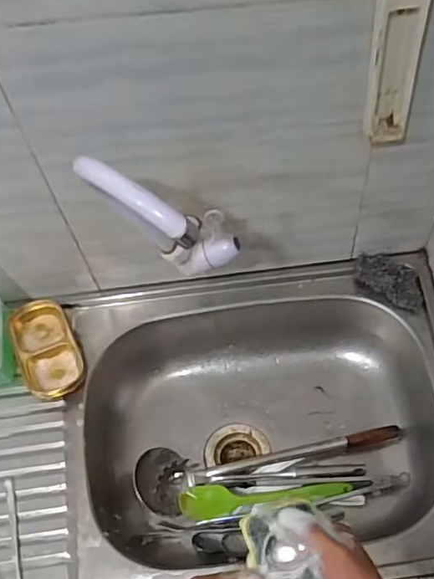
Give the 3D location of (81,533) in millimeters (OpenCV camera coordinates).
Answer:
(-182, 328, 725)

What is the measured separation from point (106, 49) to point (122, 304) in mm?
390

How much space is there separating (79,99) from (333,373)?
1.776 feet

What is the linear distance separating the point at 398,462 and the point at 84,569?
0.492 meters

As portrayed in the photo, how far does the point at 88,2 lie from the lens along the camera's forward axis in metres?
0.597

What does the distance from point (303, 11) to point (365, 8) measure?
0.057m

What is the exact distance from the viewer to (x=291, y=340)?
3.184 feet

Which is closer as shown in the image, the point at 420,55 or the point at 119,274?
the point at 420,55

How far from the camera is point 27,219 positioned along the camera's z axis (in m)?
0.805

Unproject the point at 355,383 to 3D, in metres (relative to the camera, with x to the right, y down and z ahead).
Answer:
(0.236, 0.165, 0.936)

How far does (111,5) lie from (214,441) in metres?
0.577

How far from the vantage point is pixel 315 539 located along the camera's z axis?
44.9 centimetres

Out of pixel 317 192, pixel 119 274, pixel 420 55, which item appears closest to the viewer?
pixel 420 55

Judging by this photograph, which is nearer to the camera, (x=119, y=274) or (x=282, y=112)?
(x=282, y=112)

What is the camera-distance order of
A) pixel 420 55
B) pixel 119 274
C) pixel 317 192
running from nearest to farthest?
pixel 420 55 < pixel 317 192 < pixel 119 274

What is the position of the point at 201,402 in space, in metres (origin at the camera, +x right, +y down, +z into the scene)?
(-0.023, 0.194, 0.933)

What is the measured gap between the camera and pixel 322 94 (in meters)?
0.682

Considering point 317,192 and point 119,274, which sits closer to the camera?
point 317,192

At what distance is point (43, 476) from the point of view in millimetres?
773

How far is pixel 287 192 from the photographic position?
79.3cm

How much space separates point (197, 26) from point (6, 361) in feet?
1.621

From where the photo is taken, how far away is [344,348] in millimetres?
960

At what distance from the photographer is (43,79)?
65.1 cm
